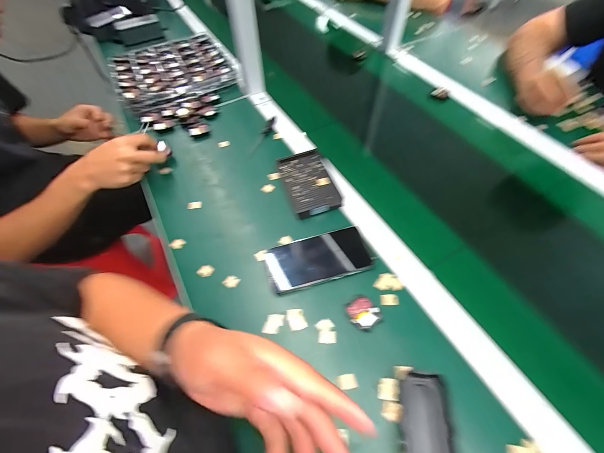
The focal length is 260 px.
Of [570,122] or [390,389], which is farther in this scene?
[570,122]

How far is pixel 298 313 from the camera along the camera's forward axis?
0.383m

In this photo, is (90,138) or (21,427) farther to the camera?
(90,138)

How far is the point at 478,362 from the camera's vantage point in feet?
1.164

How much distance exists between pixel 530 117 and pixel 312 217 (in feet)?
1.881

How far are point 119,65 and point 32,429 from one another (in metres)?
0.840

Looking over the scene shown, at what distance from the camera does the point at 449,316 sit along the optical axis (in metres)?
0.390

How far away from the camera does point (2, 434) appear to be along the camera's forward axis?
0.146 meters

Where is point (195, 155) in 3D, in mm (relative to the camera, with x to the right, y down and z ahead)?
(-231, -155, 572)

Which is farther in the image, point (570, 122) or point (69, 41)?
point (69, 41)

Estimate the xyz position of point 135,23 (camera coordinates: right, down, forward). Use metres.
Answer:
(-0.521, -0.635, 0.826)

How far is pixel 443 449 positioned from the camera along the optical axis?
0.951 feet

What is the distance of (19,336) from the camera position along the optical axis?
18.8 centimetres

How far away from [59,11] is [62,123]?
0.536 m

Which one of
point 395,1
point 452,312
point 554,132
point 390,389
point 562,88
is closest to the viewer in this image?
point 390,389

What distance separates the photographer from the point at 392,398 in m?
0.326

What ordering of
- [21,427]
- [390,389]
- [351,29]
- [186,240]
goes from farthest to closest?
[351,29], [186,240], [390,389], [21,427]

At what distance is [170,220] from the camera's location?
47.4 cm

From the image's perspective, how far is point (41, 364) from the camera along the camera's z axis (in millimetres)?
183

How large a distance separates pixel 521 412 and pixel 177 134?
76.0cm

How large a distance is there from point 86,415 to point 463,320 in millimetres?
437

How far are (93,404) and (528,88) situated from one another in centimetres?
90.4

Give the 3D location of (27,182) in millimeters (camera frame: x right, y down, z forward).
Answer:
(-570, -91, 548)
